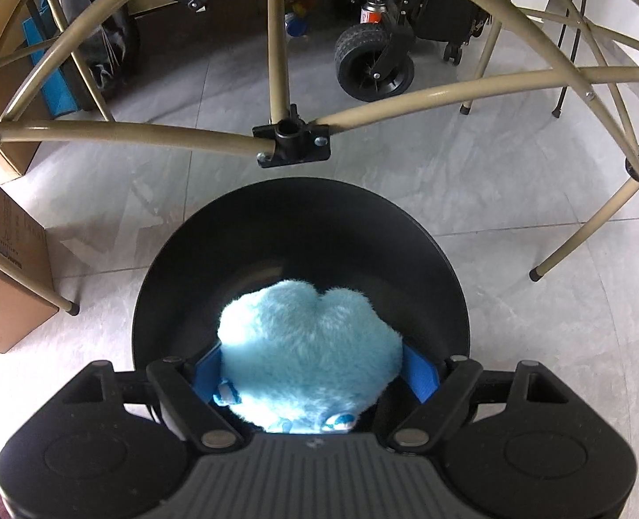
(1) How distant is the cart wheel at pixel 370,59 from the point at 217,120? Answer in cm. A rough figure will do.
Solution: They're about 36 centimetres apart.
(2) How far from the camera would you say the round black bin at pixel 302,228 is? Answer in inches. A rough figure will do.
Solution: Somewhere near 11 inches.
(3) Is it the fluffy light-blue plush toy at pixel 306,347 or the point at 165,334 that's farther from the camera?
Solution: That would be the point at 165,334.
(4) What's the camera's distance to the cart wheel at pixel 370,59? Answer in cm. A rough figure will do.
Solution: Looks like 60 centimetres.
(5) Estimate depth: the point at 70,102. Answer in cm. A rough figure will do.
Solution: 67 centimetres.
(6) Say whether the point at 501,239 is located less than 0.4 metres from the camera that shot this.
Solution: No
